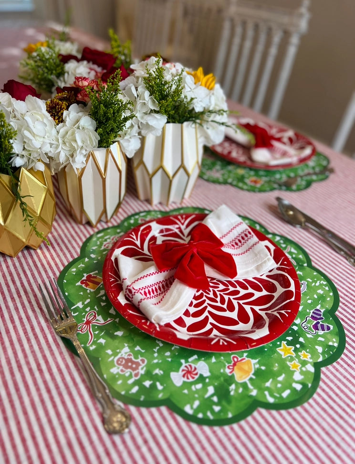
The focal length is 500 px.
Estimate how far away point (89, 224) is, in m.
0.803
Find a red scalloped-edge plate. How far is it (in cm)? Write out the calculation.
Location: (217, 302)
Opposite edges: (102, 270), (294, 318)
Apparent span = sqrt((294 - 102)**2 + (318 - 270)**2) = 198 px
Physical span ~ 25.6 cm
Depth = focal length * physical span / apparent span = 500 * 25.6 / 198 = 64.6 cm
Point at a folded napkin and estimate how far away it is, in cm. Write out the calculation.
Location: (179, 292)
Opposite edges: (123, 292), (256, 238)
Apparent span = sqrt((256 - 123)**2 + (292 - 238)**2) = 144 px
Physical span ~ 19.7 cm
Depth = focal length * physical span / apparent span = 500 * 19.7 / 144 = 68.4 cm
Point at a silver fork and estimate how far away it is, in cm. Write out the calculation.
Location: (95, 382)
Opposite edges: (44, 285), (122, 432)
Apparent span = sqrt((122 - 44)**2 + (432 - 285)**2) = 166 px
Physical span ~ 19.6 cm
Depth = focal length * physical span / apparent span = 500 * 19.6 / 166 = 59.0 cm
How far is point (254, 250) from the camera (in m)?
0.715
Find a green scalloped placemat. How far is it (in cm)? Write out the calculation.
Location: (203, 370)
Opposite edges: (75, 317), (335, 360)
Apparent span = sqrt((335 - 75)**2 + (360 - 317)**2) = 264 px
Physical span ~ 32.1 cm
Depth = focal length * physical span / apparent span = 500 * 32.1 / 264 = 60.8 cm
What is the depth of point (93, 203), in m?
0.766
